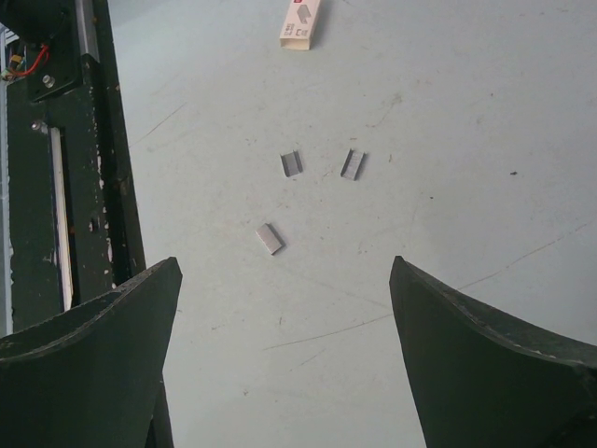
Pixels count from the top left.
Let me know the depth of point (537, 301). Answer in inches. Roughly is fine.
Approximately 11 inches.
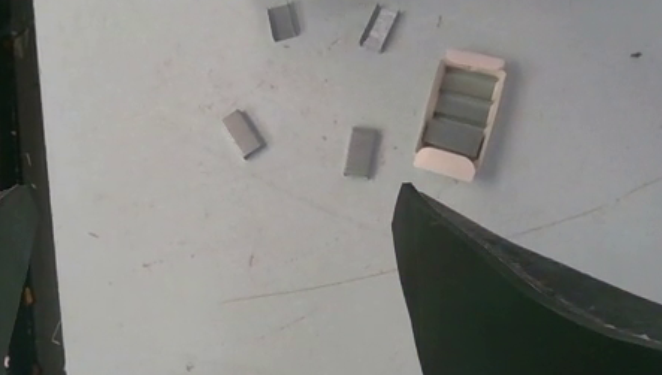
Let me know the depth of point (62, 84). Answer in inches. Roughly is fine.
Approximately 15 inches.
